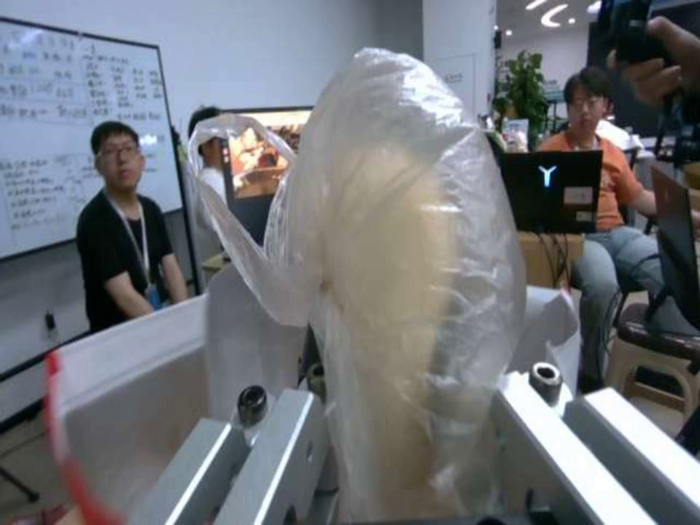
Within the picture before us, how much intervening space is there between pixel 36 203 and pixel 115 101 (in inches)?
23.23

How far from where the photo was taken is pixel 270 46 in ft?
10.071

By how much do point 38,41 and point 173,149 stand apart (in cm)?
76.4

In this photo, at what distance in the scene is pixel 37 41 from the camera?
1.767m

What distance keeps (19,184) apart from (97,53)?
2.183ft

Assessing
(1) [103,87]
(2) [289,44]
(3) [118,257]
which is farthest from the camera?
(2) [289,44]

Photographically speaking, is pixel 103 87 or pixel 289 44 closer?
pixel 103 87

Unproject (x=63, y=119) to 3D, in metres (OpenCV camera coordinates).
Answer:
(-1.519, -0.596, 1.874)

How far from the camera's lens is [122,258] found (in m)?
1.574

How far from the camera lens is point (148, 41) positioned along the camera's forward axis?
2.247 meters

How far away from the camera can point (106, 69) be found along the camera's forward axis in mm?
2014

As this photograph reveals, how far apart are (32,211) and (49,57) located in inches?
23.49

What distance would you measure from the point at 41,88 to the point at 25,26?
211 millimetres

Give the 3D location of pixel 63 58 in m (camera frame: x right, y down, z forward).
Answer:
(-1.502, -0.828, 1.853)

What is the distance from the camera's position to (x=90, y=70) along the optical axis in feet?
6.400

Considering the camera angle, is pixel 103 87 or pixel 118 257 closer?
pixel 118 257

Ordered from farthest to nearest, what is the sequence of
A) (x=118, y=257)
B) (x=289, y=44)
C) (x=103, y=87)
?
(x=289, y=44)
(x=103, y=87)
(x=118, y=257)

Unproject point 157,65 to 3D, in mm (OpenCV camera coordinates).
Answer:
(-1220, -972, 2254)

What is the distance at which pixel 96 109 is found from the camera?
1.995m

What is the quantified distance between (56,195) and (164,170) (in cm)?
59.8

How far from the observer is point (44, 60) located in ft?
5.891

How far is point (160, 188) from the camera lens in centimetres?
233.0
